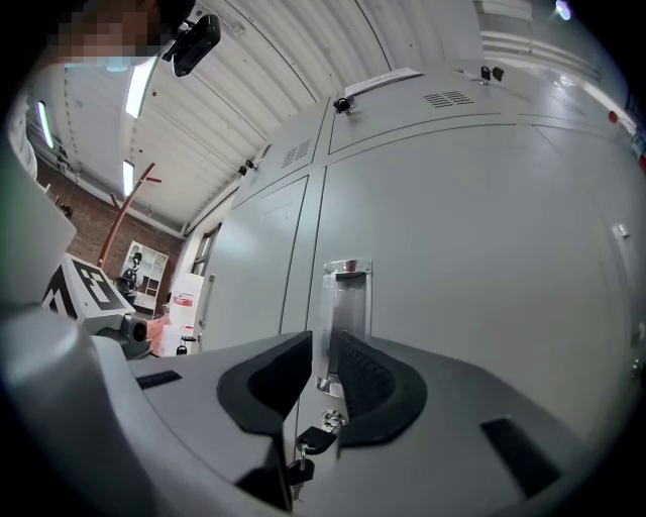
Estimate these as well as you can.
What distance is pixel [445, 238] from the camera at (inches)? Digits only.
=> 3.6
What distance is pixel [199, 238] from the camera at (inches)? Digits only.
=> 115.7
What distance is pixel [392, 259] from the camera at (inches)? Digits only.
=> 4.2
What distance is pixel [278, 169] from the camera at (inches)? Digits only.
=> 11.3
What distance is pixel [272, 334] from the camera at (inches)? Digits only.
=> 5.5
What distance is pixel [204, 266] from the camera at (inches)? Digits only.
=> 98.1
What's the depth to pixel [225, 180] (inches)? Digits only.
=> 78.0
